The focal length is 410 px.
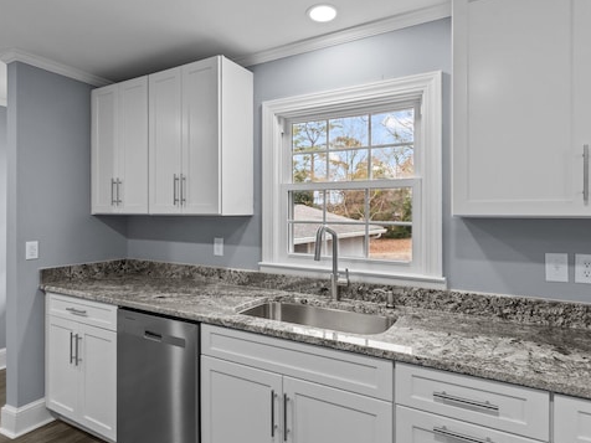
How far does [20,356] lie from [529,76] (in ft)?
10.6

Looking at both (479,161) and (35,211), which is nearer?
(479,161)

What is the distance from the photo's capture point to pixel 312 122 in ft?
8.34

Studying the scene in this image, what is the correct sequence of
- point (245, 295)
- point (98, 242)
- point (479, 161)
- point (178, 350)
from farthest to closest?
point (98, 242) → point (245, 295) → point (178, 350) → point (479, 161)

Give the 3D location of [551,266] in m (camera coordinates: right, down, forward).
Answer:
(1.14, 0.20, 1.78)

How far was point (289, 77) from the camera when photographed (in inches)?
99.5

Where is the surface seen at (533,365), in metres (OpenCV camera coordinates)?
(0.77, 0.47, 1.30)

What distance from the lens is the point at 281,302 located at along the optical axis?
2318 millimetres

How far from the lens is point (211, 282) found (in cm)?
285

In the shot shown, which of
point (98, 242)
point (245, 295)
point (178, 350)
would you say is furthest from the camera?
point (98, 242)

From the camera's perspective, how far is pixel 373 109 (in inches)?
90.8

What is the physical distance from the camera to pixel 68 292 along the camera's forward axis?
8.29 ft

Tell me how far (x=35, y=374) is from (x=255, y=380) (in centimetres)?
184

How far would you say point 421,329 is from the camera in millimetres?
1703

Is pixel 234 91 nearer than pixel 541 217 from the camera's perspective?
No

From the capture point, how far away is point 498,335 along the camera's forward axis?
63.7 inches

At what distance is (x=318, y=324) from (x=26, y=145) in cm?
221

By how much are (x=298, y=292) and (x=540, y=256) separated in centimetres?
130

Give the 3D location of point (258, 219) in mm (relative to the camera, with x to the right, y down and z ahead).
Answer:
(-239, -16, 2676)

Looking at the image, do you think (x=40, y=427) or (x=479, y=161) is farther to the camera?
(x=40, y=427)

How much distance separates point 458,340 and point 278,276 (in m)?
1.25

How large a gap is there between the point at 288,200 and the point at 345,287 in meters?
0.69

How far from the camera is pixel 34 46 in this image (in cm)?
254
